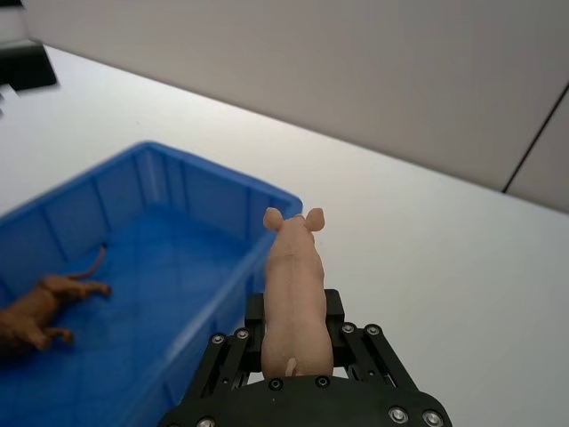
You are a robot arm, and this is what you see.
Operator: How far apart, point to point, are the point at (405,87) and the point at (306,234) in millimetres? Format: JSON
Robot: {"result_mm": 359}
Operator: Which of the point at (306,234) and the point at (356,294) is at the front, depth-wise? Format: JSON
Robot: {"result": "point at (306,234)"}
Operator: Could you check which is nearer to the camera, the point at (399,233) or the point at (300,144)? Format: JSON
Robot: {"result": "point at (399,233)"}
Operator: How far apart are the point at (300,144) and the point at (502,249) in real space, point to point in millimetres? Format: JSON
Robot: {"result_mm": 285}
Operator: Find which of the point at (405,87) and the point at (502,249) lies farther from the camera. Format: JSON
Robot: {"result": "point at (405,87)"}
